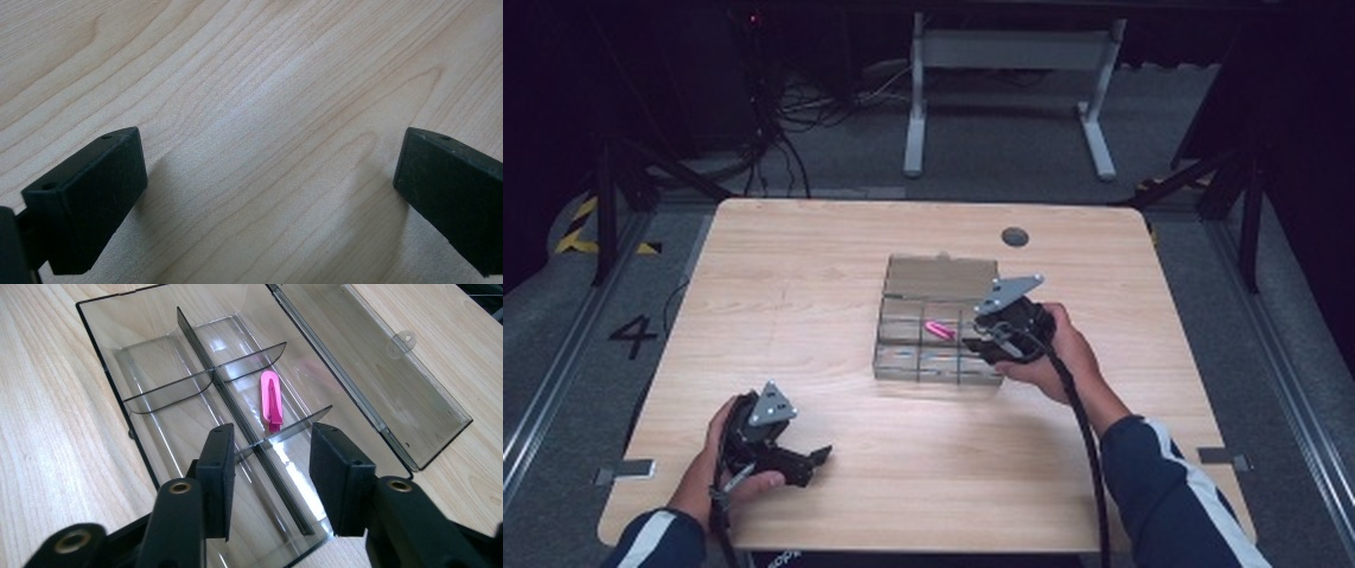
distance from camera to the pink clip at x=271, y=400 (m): 0.19
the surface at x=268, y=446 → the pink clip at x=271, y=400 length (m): 0.03
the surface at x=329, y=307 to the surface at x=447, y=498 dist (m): 0.19
